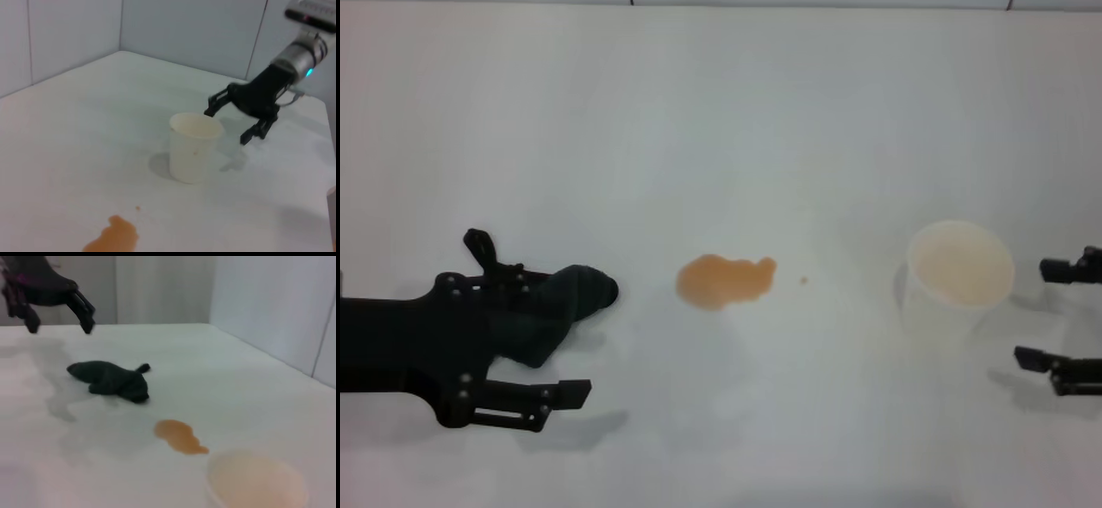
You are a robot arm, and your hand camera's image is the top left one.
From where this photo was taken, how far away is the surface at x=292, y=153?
The camera sees the surface at x=292, y=153 at a depth of 570 millimetres.
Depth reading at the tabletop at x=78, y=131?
The tabletop at x=78, y=131 is at a depth of 527 millimetres.
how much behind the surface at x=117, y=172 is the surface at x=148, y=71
Behind the surface at x=117, y=172, at a greater camera distance, sits the surface at x=148, y=71, by 400 millimetres.
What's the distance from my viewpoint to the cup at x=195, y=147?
Along the camera's viewing axis, the cup at x=195, y=147 is 407 millimetres out.
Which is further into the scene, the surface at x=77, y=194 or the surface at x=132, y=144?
Of the surface at x=77, y=194 and the surface at x=132, y=144, the one sitting further away is the surface at x=132, y=144.
